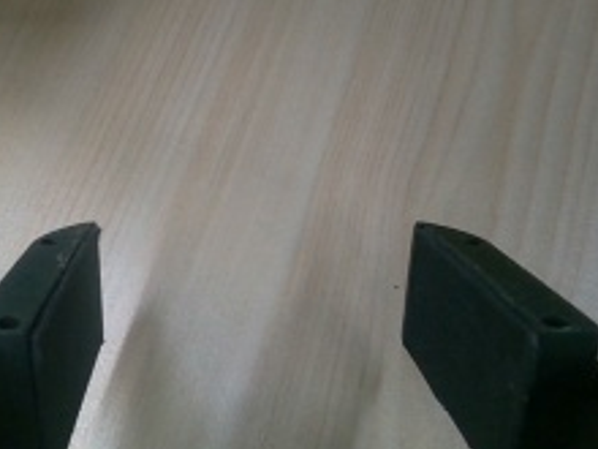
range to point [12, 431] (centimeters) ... 6.5
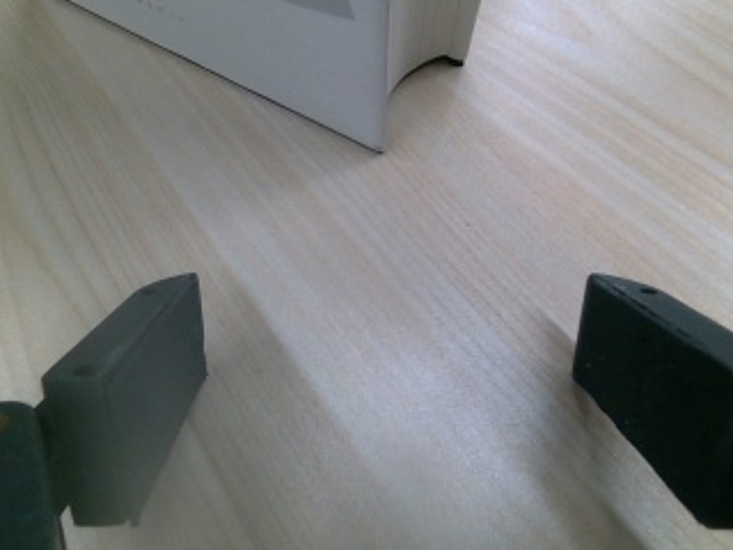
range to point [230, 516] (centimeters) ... 9.1
